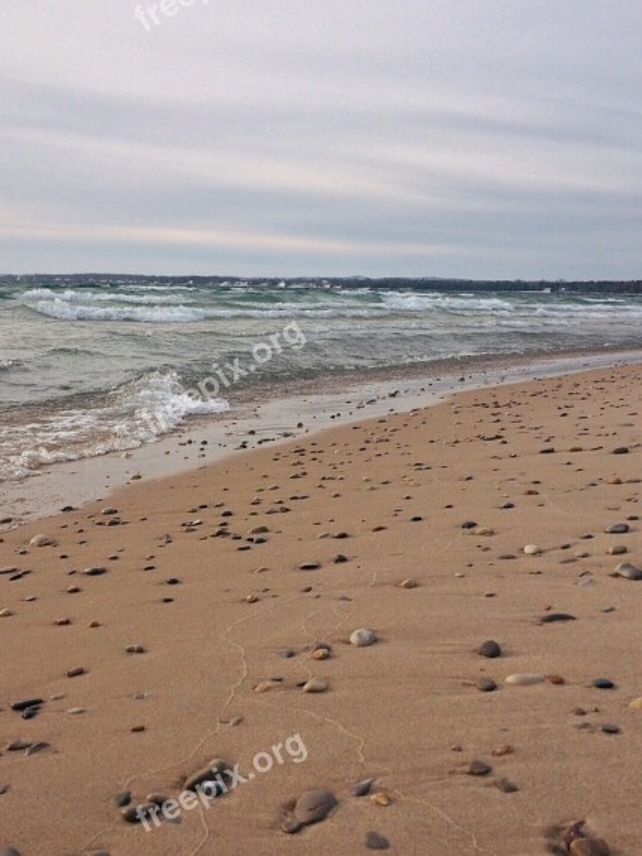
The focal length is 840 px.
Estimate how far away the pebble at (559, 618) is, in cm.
415.2
